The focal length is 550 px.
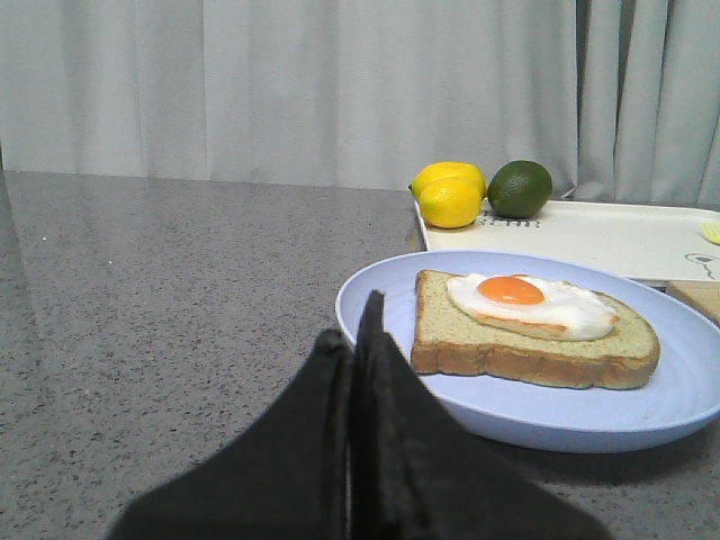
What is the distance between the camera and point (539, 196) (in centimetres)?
63.0

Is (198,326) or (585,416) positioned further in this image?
(198,326)

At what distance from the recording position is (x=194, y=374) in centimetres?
30.8

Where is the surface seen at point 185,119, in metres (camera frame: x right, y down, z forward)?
(-0.241, -0.171, 0.759)

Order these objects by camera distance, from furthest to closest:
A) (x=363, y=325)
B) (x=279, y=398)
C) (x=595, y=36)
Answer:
(x=595, y=36), (x=363, y=325), (x=279, y=398)

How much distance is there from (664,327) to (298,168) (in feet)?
1.759

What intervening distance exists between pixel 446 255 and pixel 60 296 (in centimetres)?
28.5

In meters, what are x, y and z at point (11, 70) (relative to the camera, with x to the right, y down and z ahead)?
(-0.467, -0.234, 0.743)

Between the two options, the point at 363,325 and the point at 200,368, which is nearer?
the point at 363,325

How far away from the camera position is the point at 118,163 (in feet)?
2.568

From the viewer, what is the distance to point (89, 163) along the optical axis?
78.4 cm

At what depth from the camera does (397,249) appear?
20.95 inches

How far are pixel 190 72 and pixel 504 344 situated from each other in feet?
1.970

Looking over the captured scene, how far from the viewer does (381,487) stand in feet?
0.234

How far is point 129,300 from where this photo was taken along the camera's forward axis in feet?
1.298

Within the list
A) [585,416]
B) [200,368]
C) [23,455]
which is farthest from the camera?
[200,368]

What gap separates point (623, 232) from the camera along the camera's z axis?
2.033ft

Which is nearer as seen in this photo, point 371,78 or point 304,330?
point 304,330

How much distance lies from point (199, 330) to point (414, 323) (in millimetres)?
140

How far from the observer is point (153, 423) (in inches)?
10.49

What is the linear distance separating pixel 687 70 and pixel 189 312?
2.346ft

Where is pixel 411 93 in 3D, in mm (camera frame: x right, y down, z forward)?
(68, -205, 748)

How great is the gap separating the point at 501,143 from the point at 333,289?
44.2 cm
